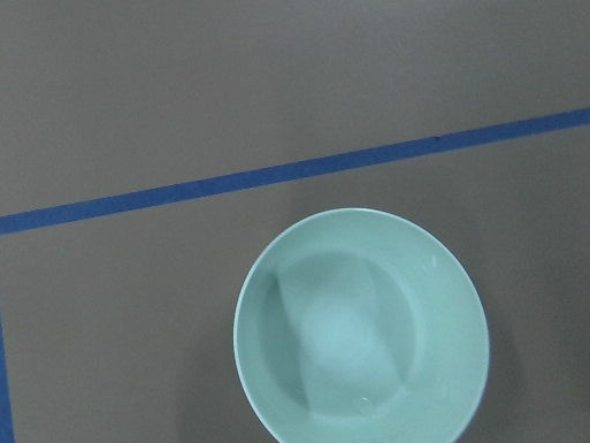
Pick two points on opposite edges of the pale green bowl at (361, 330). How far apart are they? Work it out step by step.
Actual size: about 12.6 cm
Edges: (234, 338), (488, 338)
Size in pixels = 488 - 234 = 254 px
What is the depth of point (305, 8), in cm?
33.4
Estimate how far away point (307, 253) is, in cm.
29.6
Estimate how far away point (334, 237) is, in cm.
28.9
